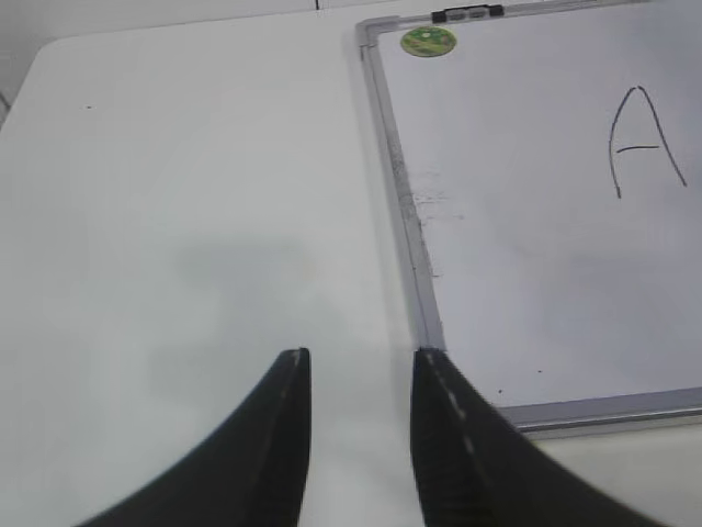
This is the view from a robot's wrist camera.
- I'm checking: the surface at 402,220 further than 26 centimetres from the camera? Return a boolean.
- true
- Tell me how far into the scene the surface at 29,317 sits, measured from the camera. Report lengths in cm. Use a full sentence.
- Along the camera's viewing axis, the surface at 29,317 is 38.1 centimetres out.
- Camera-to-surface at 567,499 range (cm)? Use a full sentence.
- The distance between the lens and the surface at 567,499 is 6.6 centimetres.
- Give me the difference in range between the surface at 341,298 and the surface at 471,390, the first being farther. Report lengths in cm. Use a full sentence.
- Depth-wise, the surface at 341,298 exceeds the surface at 471,390 by 27.8 centimetres.
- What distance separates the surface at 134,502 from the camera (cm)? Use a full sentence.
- The camera is separated from the surface at 134,502 by 6.5 centimetres.
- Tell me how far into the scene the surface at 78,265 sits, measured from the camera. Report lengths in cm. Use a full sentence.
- Seen from the camera, the surface at 78,265 lies at a depth of 40.8 centimetres.
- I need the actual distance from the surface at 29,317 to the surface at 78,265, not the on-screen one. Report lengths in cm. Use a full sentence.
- The surface at 29,317 and the surface at 78,265 sit about 4.9 centimetres from each other.
